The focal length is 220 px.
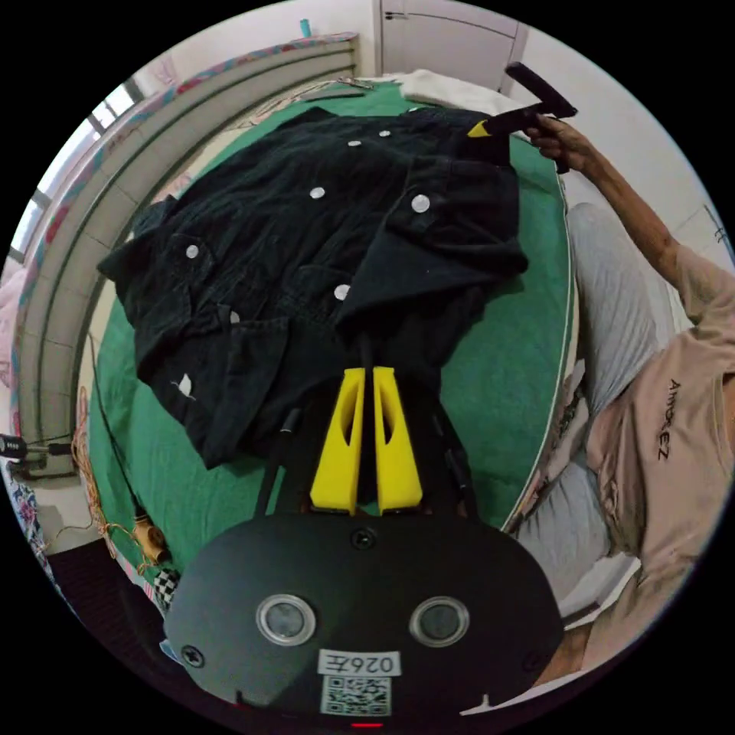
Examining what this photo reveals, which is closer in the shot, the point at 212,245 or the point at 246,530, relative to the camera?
the point at 246,530

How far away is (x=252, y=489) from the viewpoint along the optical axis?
16.6 centimetres

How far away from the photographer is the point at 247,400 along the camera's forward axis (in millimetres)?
161

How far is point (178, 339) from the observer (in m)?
0.17

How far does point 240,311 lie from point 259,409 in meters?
0.10

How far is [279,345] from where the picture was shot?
173 millimetres

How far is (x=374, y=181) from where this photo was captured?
0.19 metres

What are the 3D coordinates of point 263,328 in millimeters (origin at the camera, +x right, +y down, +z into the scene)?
(-96, -41, 175)

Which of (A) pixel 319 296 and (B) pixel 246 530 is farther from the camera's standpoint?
(A) pixel 319 296

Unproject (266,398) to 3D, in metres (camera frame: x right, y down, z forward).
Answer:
(-0.087, 0.020, 0.165)

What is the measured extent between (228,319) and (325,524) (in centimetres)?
19.8

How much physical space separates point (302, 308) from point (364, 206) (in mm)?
133

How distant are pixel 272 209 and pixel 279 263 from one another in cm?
8.8

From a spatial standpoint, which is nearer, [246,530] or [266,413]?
[246,530]

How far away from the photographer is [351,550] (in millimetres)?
43

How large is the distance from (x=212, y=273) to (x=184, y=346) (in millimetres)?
85

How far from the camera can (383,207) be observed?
0.19m

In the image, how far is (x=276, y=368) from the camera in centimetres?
16.8

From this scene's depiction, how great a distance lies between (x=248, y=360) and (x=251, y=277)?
84mm

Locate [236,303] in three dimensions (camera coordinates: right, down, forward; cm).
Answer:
(-13.1, -6.8, 17.8)

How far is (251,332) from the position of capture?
0.17 meters
